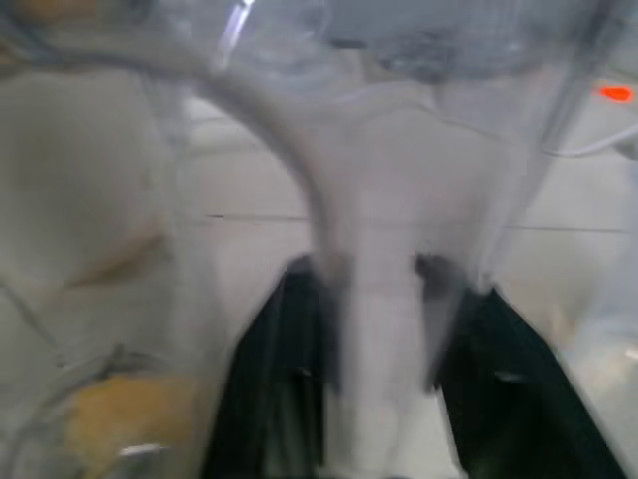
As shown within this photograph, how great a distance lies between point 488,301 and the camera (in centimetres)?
7.5

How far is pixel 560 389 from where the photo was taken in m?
0.06

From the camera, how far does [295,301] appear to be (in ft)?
0.23

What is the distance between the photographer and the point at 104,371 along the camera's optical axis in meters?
0.17

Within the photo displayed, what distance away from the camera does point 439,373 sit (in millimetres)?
75

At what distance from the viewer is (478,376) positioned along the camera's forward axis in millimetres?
64

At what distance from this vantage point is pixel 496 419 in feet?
0.21

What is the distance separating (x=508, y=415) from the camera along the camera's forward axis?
0.205ft

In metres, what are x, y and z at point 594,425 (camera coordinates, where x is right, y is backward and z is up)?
(0.042, -0.058, -0.028)

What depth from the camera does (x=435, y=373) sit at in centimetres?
7.6
